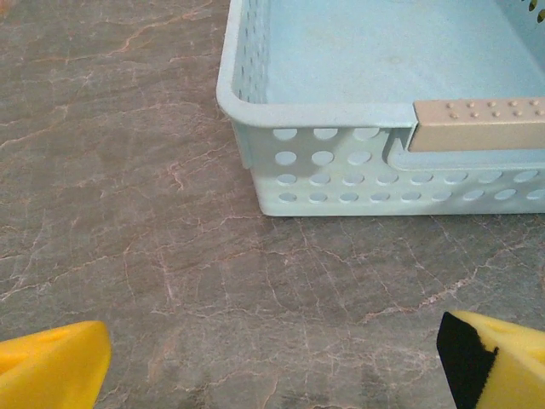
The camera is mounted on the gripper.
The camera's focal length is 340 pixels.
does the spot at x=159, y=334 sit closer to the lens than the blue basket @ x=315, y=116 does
No
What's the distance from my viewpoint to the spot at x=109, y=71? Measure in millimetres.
270 millimetres
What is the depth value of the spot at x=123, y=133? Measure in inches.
9.1 inches
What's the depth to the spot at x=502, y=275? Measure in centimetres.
15.9 centimetres
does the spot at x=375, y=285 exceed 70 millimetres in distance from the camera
Yes
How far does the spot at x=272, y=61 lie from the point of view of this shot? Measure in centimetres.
25.5 centimetres
